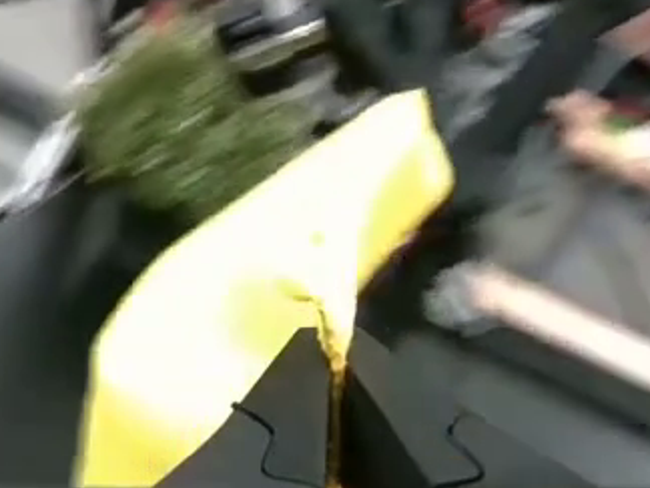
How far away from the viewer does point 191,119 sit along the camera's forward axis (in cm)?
44.0

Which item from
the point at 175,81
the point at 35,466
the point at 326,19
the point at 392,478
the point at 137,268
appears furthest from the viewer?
the point at 137,268

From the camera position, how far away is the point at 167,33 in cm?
45.2

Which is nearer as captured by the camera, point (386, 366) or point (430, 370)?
point (386, 366)

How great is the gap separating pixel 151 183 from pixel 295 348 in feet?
1.242

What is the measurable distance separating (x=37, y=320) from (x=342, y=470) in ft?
1.390

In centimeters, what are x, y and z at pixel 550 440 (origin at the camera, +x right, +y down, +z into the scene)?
(19.9, 17.6, 59.8)

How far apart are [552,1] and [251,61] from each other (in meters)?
0.152

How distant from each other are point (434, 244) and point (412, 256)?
27 mm

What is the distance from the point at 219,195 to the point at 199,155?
35 millimetres

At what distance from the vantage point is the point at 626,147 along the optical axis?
219.9 centimetres

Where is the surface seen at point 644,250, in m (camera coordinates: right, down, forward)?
(1.763, 0.035, 3.764)

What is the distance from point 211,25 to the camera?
0.326 meters

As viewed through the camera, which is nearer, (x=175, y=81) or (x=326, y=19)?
(x=326, y=19)

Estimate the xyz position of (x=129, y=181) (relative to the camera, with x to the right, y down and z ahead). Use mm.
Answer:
(-141, -44, 454)

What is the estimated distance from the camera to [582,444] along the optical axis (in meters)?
0.613

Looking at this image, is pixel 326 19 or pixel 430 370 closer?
pixel 326 19

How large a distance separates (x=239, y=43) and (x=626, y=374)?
0.593m

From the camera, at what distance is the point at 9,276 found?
18.85 inches

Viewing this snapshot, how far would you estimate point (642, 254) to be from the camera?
12.248ft

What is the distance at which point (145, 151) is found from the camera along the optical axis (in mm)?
439

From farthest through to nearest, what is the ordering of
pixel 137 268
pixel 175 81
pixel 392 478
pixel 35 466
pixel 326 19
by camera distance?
pixel 137 268 > pixel 175 81 > pixel 35 466 > pixel 326 19 > pixel 392 478

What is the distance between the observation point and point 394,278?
2.226 ft
